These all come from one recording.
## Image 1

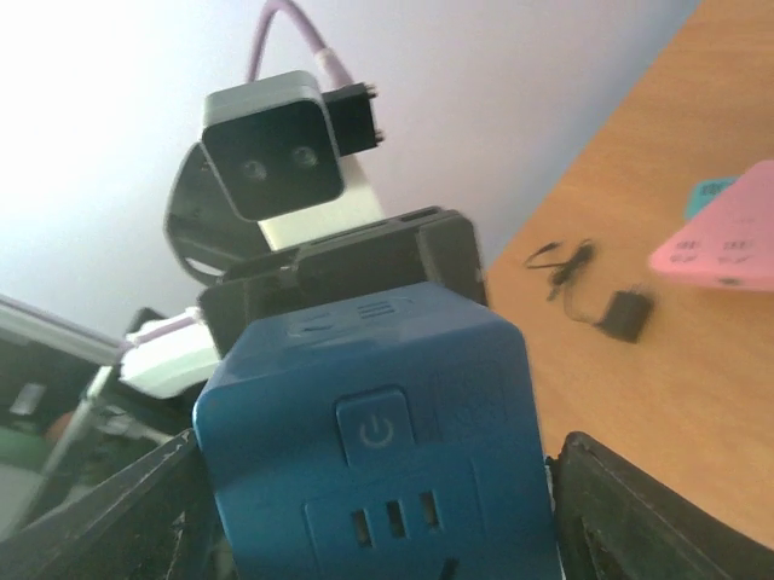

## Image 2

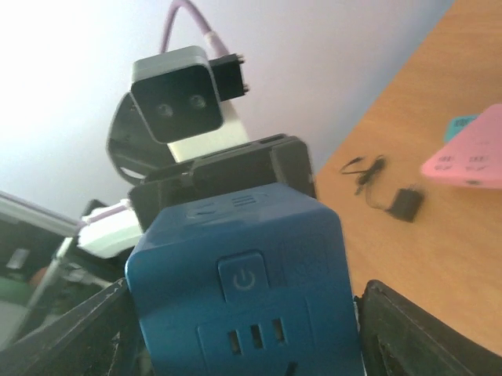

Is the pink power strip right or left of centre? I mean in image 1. right
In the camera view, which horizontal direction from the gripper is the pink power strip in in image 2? right
